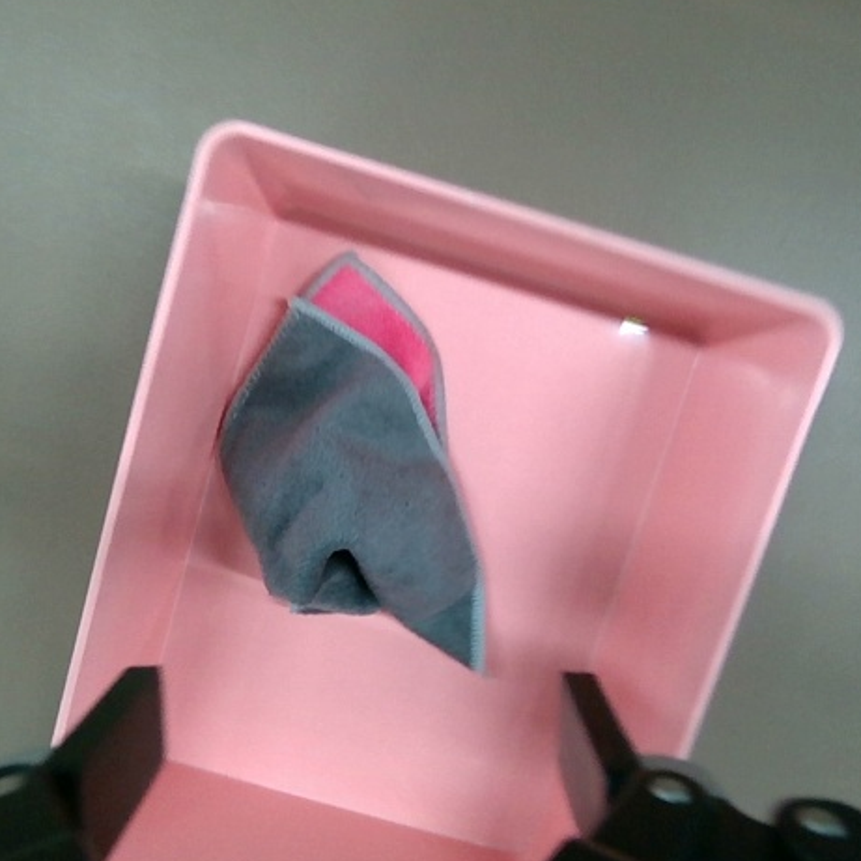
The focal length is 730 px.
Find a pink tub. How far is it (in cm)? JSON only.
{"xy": [637, 385], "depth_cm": 36.1}
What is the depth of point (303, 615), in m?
0.374
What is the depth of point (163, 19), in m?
0.339
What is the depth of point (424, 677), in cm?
38.2
